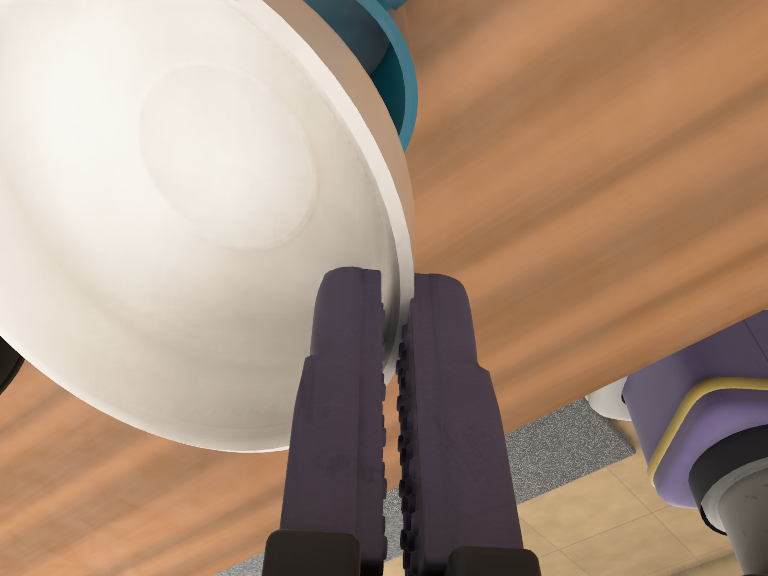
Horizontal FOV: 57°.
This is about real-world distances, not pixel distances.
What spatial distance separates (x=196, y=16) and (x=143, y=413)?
0.289ft

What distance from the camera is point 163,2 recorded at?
137 mm

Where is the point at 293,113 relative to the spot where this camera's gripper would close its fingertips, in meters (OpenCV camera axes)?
(-0.020, -0.039, 0.017)

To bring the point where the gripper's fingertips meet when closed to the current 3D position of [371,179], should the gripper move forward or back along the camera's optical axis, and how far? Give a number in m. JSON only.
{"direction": "back", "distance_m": 0.022}

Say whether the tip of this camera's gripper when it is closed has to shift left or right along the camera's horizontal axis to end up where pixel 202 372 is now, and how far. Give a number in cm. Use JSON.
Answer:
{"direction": "left", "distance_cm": 4.5}

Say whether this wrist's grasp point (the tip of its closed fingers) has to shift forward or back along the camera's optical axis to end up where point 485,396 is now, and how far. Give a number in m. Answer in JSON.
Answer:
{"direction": "back", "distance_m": 0.027}

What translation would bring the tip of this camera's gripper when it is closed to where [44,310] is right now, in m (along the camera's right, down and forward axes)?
(-0.081, 0.002, 0.037)

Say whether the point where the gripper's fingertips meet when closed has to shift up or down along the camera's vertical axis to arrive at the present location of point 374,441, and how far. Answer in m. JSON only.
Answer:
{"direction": "down", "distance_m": 0.017}

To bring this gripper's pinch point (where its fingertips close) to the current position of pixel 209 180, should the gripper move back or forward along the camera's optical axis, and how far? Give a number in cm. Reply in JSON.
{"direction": "forward", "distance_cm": 3.4}

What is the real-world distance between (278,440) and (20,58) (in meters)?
0.095

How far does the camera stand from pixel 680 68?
0.319m

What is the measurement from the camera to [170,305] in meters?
0.179

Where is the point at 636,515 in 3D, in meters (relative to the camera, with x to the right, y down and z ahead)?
(0.716, 0.645, 2.026)

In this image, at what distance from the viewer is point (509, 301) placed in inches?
15.92

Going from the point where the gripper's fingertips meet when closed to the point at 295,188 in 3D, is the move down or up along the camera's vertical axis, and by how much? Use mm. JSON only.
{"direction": "up", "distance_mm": 25}

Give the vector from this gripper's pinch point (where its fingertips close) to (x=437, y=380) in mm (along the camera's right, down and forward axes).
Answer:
(7, 10, -25)

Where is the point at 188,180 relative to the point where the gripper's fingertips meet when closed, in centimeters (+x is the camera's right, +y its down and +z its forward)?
(-4.7, -2.8, 3.6)

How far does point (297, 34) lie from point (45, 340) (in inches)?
4.13

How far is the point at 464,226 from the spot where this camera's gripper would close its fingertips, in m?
0.247

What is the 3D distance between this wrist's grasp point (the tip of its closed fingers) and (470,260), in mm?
260
